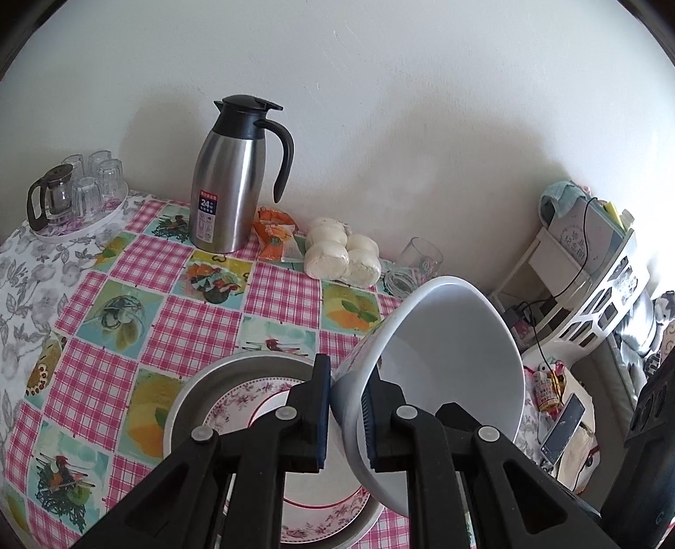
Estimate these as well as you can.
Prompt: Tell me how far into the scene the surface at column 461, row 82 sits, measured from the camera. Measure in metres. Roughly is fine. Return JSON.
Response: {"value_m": 0.42}

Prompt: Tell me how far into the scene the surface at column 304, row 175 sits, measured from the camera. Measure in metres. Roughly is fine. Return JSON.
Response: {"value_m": 0.56}

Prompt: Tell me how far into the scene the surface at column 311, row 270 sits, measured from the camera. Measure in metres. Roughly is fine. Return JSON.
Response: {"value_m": 0.49}

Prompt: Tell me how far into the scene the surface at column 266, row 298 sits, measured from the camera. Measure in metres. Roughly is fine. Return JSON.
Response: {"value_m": 0.43}

